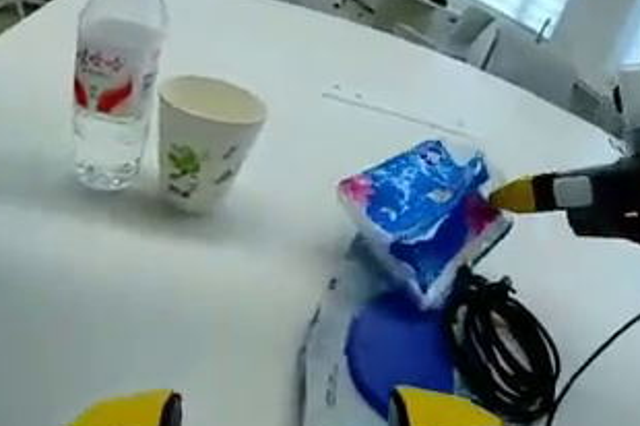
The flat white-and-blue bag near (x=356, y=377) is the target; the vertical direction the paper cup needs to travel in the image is down.
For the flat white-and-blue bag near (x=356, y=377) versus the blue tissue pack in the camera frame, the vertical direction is down.
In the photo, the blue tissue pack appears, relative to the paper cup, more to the right.
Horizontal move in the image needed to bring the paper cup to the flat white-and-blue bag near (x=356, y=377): right.
